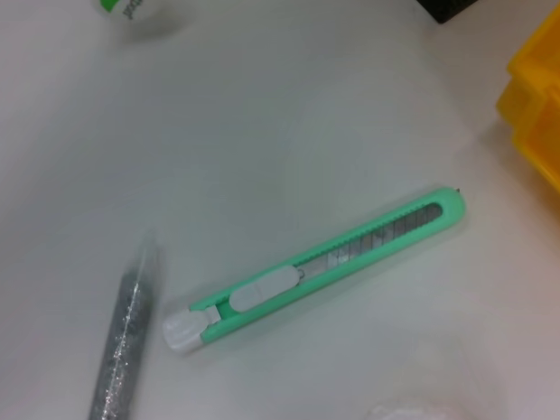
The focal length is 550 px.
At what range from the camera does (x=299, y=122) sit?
9.49 inches

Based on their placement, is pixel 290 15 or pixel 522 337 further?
pixel 290 15

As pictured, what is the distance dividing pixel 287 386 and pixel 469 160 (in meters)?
0.118

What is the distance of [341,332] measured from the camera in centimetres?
21.2

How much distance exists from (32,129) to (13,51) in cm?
4.4

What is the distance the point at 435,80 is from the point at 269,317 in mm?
127

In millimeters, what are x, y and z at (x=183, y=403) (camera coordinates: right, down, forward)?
(-36, 73, 208)

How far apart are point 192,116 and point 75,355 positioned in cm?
11.1

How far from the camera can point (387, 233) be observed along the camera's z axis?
0.218 metres

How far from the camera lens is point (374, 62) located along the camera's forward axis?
248 mm

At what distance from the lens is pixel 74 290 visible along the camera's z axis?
0.224 m

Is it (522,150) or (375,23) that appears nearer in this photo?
(522,150)

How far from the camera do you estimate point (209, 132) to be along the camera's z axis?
242 mm

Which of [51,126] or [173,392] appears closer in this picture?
[173,392]

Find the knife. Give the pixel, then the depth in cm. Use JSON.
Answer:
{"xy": [322, 272], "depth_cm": 21.6}

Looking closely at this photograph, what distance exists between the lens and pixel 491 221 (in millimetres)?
222

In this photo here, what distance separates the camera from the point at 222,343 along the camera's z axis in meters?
0.213

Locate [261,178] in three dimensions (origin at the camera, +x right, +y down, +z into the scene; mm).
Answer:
(-8, -14, 234)
